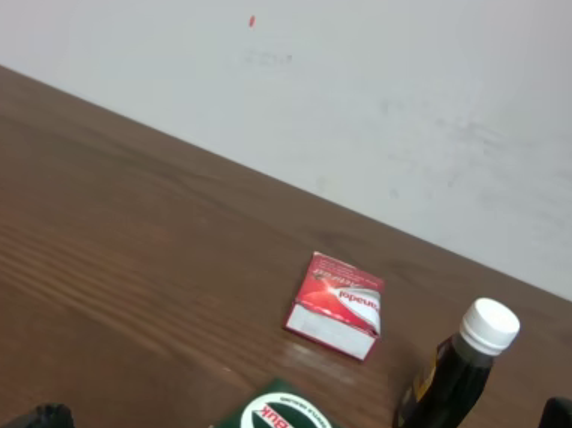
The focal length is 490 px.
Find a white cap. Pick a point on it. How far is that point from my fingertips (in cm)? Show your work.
Where the fingertips would meet: pixel (291, 426), depth: about 9.5 cm
White cap: pixel (490, 321), depth: about 27.7 cm
Ahead = object depth - fingertip depth = 27.7 - 9.5 = 18.2 cm
Right of the fingertips: about 11.1 cm
Down from the fingertips: about 0.5 cm
Distance = sqrt(ahead^2 + right^2 + down^2) = sqrt(18.2^2 + 11.1^2 + 0.5^2) = 21.3 cm
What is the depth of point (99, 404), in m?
0.28
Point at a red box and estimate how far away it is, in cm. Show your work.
Pixel: (337, 307)
Edges: (300, 290), (379, 322)
Apparent size = sqrt((379 - 300)^2 + (322 - 290)^2) = 85 px
True size: about 6.5 cm
Depth = focal length * true size / apparent size = 490 * 6.5 / 85 = 37.5 cm
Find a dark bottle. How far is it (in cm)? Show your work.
Pixel: (443, 394)
Edges: (435, 363), (479, 396)
Apparent size = sqrt((479 - 435)^2 + (396 - 363)^2) = 55 px
True size: about 3.3 cm
Depth = focal length * true size / apparent size = 490 * 3.3 / 55 = 29.4 cm
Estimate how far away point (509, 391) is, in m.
0.41
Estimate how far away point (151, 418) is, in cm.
28.0
